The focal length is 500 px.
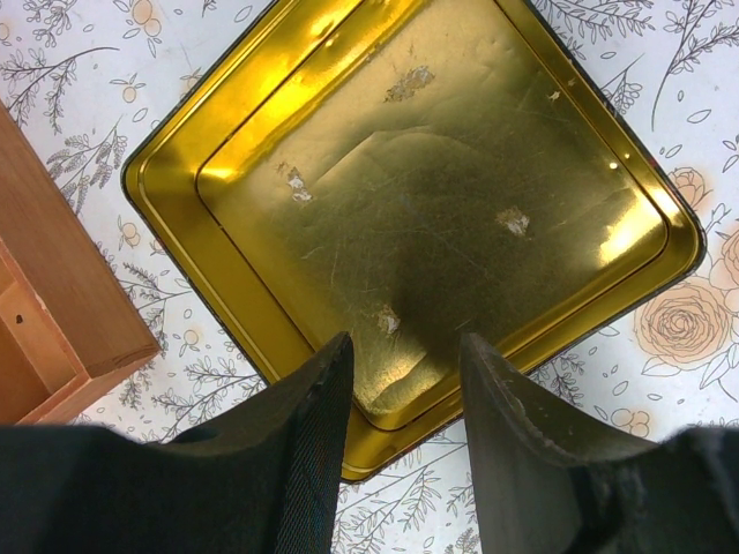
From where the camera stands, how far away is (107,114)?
0.283 m

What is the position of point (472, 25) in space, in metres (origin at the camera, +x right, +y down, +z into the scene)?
(0.045, -0.108, 0.212)

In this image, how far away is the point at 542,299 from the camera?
21.8cm

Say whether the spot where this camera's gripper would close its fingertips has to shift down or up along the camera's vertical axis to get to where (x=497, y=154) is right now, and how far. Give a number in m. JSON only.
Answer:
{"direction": "up", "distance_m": 0.074}

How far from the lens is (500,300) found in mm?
225

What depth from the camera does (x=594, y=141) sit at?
0.664ft

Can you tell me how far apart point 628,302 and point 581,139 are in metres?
0.077

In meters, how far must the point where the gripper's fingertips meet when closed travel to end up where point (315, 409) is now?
0.062

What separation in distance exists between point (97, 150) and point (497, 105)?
219mm

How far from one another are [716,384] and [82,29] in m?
0.361

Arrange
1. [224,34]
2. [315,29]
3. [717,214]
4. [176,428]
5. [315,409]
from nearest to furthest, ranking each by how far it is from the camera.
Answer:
[315,409] → [717,214] → [315,29] → [224,34] → [176,428]

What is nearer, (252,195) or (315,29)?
(315,29)

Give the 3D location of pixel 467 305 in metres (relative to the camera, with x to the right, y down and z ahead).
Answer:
(0.046, 0.013, 0.230)

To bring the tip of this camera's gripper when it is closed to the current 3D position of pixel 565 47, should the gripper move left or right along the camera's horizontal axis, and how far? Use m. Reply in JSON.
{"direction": "right", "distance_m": 0.052}

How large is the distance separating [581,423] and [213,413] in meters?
0.252

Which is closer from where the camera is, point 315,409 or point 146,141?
point 315,409

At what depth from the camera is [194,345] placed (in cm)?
28.8

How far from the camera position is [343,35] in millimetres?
227

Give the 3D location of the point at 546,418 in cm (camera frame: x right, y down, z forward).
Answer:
(2.9, 2.3, 7.9)

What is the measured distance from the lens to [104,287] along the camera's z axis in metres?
0.288

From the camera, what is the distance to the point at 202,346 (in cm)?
28.6

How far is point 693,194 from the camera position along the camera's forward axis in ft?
0.643

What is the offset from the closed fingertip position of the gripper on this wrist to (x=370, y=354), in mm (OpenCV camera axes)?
(-11, 19, 101)

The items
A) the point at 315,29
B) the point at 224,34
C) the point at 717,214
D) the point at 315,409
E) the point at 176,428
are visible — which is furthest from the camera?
the point at 176,428

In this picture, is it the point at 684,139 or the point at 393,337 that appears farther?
the point at 393,337

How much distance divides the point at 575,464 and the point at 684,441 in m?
0.013

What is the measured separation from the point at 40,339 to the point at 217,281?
0.531 feet
